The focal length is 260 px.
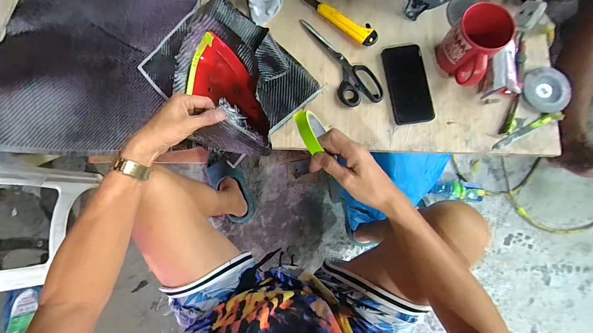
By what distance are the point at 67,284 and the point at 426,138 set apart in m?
0.604

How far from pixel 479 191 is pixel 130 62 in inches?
38.76

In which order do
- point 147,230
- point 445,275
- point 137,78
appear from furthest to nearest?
1. point 137,78
2. point 147,230
3. point 445,275

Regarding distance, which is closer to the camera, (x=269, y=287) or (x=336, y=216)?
(x=269, y=287)

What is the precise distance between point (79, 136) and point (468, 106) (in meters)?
0.801

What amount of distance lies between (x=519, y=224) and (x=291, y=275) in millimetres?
771

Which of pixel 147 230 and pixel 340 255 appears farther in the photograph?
pixel 340 255

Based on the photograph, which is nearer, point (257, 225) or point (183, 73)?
point (183, 73)

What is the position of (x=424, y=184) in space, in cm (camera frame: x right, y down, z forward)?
(37.7, 5.3, 76.9)

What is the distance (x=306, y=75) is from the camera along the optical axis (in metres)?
0.548

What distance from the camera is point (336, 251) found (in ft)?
2.783

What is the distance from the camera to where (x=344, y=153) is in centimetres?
36.0

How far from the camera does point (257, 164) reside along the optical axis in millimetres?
910

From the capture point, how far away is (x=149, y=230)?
17.03 inches

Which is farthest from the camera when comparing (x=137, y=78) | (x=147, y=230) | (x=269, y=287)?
(x=137, y=78)

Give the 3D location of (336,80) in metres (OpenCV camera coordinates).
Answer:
(0.083, -0.180, 0.542)

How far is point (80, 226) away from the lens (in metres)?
0.328

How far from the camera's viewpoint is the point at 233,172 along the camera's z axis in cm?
87.6

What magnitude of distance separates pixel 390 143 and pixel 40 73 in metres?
0.733

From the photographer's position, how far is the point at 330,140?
37.0 cm

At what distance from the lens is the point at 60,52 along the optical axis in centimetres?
55.2

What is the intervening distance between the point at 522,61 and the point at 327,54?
0.384 meters

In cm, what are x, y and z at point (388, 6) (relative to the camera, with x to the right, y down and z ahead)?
(20.0, -34.9, 56.9)
